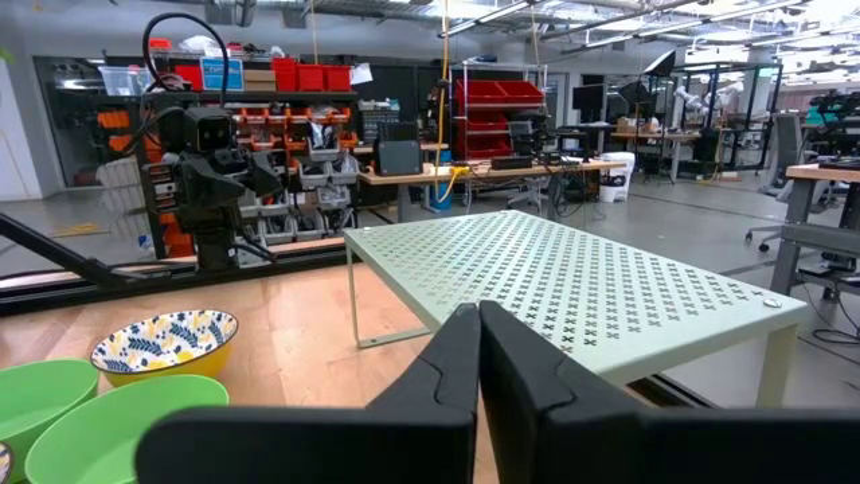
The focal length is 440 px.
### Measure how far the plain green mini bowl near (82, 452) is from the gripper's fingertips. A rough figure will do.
36 cm

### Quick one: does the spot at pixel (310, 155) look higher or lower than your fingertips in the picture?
higher

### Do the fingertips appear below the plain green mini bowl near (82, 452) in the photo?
no

